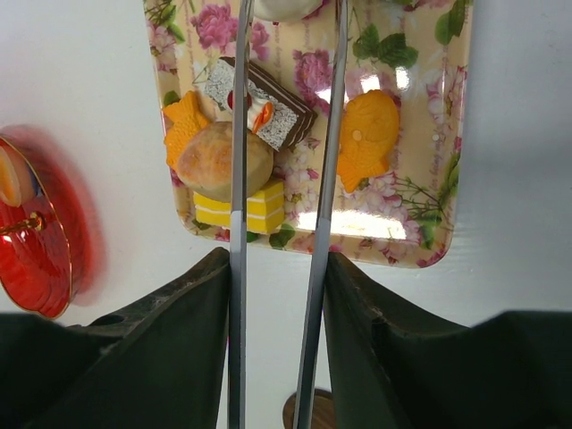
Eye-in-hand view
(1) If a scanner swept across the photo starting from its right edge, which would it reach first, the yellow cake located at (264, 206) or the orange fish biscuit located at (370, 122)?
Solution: the orange fish biscuit
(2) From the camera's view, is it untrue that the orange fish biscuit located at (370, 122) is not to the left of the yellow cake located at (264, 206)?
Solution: no
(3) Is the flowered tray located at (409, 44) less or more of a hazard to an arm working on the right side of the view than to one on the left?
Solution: more
